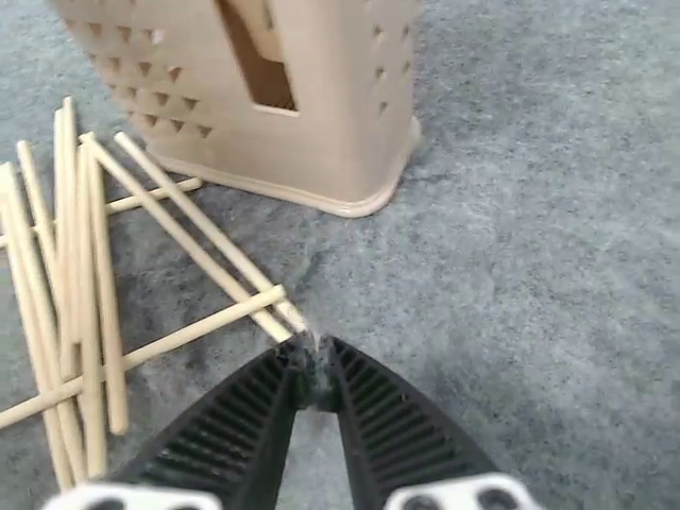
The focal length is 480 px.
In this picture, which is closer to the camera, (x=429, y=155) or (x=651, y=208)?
(x=651, y=208)

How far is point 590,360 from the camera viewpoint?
174mm

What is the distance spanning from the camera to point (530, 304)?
7.45 inches

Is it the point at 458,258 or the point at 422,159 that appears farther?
the point at 422,159

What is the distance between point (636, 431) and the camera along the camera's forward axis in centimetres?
15.9

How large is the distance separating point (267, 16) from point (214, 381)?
136 mm

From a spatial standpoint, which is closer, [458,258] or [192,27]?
[192,27]

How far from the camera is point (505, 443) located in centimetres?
16.3

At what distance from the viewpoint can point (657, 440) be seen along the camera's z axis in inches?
6.19

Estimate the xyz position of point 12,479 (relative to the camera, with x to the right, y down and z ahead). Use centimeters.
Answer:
(-12.8, 8.5, 18.0)

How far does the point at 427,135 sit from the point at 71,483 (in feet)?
0.709

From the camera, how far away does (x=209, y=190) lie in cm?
24.9

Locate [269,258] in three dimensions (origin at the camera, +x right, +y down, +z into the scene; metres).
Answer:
(-0.037, 0.001, 0.219)

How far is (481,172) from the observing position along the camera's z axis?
0.751 feet

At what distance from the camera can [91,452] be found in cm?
18.0

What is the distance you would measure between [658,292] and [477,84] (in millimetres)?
143

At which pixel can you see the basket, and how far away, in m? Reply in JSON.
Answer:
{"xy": [320, 96], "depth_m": 0.178}

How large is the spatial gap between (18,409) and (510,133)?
0.823ft
